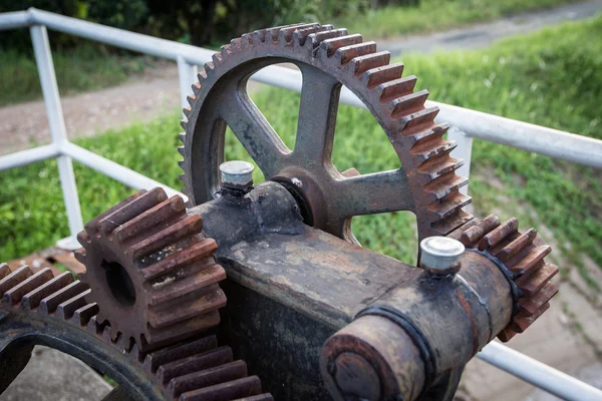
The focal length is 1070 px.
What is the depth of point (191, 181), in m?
2.750
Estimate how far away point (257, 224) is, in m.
2.382
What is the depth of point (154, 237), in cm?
212.9
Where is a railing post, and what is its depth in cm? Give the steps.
Pixel: (57, 131)
Edge pixels: (37, 25), (77, 246)
Apparent span = √((77 - 37)² + (246 - 25)²) = 225 px
True span ≈ 85.3 cm
Depth = focal length × true span / apparent span = 1070 × 85.3 / 225 = 405.6 cm
